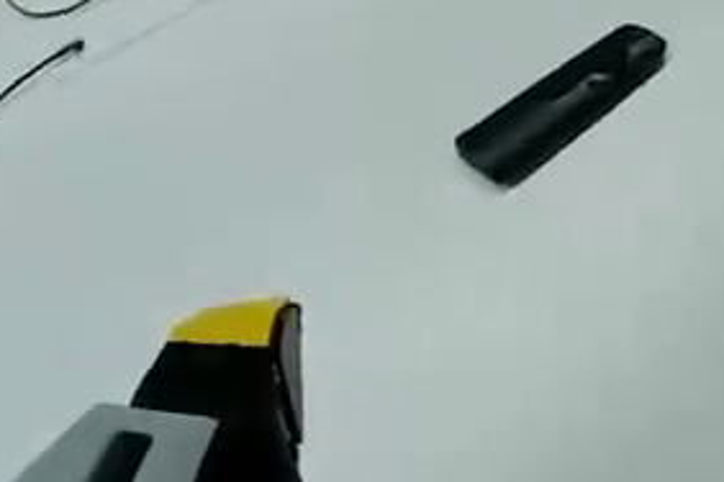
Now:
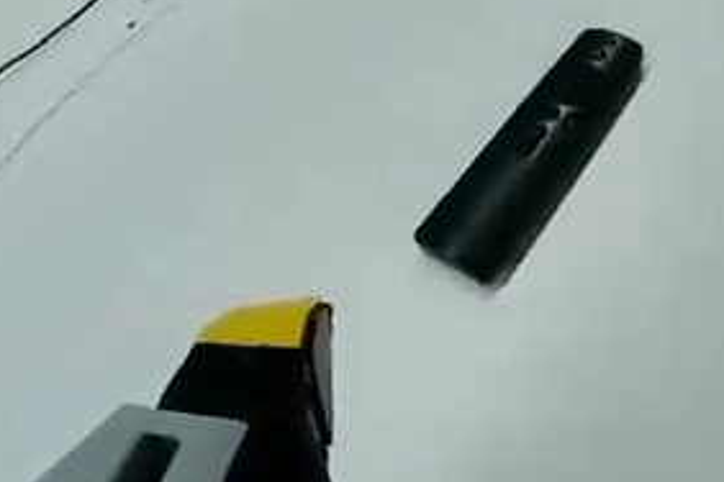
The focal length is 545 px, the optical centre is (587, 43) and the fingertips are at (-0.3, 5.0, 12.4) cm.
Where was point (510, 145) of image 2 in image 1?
[544, 93]
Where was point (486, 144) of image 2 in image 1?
[524, 92]
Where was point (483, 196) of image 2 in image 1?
[514, 123]
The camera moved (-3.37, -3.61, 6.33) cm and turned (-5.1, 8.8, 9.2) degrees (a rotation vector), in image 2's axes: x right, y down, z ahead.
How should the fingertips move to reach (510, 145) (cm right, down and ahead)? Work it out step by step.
In image 1: (544, 93)
Lens distortion: small
With the camera's turn undone = (544, 93) rotated by (5.1, -8.8, -9.2) degrees = (464, 58)
Disparity in y = 58 - 145 = -87 px
Pixels from centre = 58 - 43 = 15 px
Depth = (focal length × move down - pixels from centre × move ahead) / disparity = (545 × (-3.61) - 15 × 6.33) / (-87) = (-1967.45 - 94.95) / (-87) = -2062.4 / (-87) = 23.7 cm
Right of the camera = (x - centre x) × depth / focal length = (510 - 587) × 23.7 / 545 = -3.3 cm
Down from the camera = (y - centre y) × depth / focal length = (145 - 43) × 23.7 / 545 = 4.4 cm
Offset = (right, down, depth) - fingertips = (-3.3, 4.4, 23.7) - (-0.3, 5.0, 12.4) = (-3.0, -0.6, 11.3) cm
Between the fingers? no
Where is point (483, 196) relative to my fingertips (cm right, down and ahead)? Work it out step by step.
In image 1: (514, 123)
Lens distortion: small
With the camera's turn undone = (514, 123) rotated by (5.1, -8.8, -9.2) degrees = (438, 93)
Disparity in y = 93 - 196 = -103 px
Pixels from centre = 93 - 43 = 50 px
Depth = (focal length × move down - pixels from centre × move ahead) / disparity = (545 × (-3.61) - 50 × 6.33) / (-103) = (-1967.45 - 316.5) / (-103) = -2283.95 / (-103) = 22.2 cm
Right of the camera ≈ -4.4 cm
Down from the camera ≈ 6.5 cm
Offset = (right, down, depth) - fingertips = (-4.4, 6.5, 22.2) - (-0.3, 5.0, 12.4) = (-4.1, 1.5, 9.8) cm
Between the fingers? no
